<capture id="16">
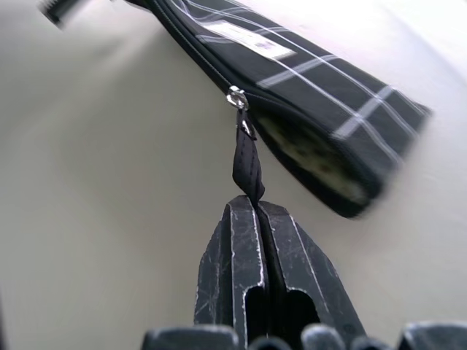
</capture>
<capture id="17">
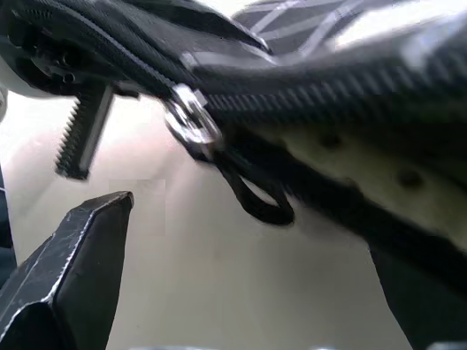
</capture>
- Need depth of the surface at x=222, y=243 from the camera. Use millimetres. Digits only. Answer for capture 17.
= 135
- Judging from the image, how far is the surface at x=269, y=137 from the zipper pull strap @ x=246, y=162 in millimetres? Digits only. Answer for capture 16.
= 65
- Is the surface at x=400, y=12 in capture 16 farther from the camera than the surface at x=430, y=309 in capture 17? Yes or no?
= yes
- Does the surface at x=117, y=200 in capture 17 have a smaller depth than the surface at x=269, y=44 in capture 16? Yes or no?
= yes
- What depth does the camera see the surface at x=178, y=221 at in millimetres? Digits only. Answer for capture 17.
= 151
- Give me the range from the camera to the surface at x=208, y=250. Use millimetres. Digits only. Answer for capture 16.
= 68
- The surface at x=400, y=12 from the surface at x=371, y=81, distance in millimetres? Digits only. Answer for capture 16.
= 92
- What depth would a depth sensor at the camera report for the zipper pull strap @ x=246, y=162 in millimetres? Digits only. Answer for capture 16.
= 90
